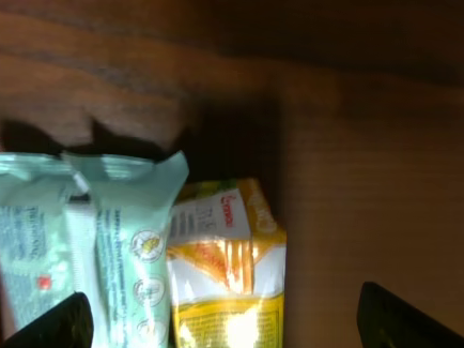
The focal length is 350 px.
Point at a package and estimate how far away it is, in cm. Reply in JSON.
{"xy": [227, 237], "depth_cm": 10.5}
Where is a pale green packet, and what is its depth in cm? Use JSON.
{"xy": [135, 186], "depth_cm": 13.2}
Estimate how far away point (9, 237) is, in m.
0.130
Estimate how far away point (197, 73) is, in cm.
13.9
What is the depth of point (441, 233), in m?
0.170
